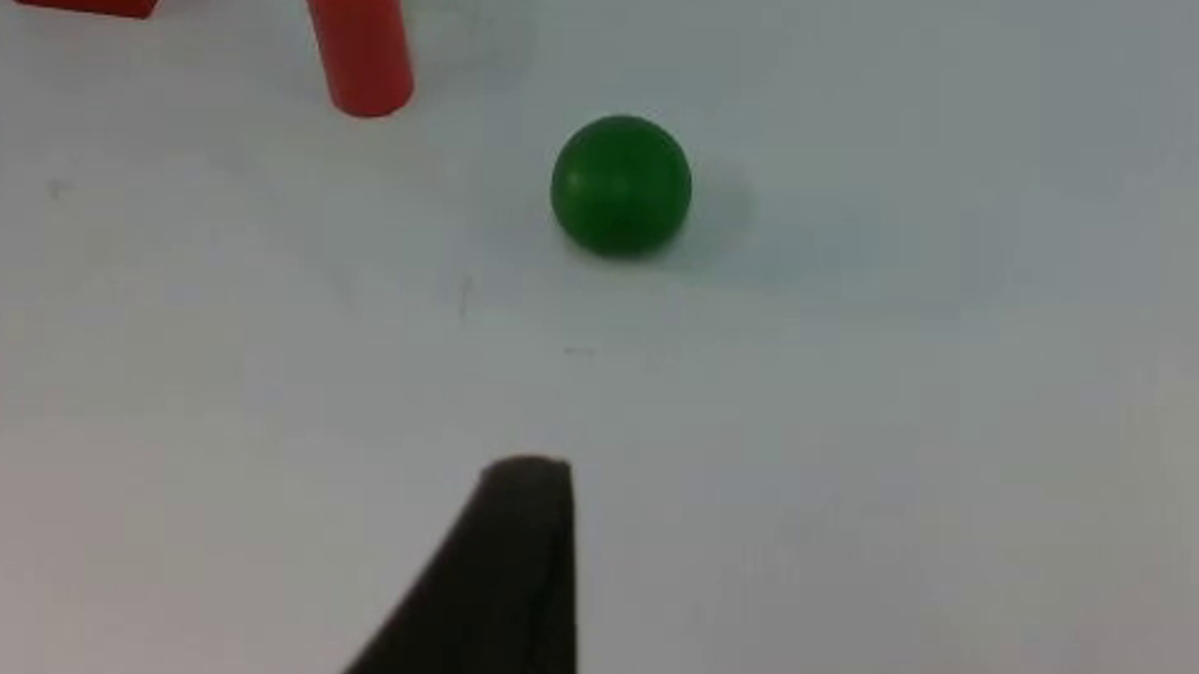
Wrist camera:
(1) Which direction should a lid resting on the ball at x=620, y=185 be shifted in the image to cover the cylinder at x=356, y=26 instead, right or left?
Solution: left
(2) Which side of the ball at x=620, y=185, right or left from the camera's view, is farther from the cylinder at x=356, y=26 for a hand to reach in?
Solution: right
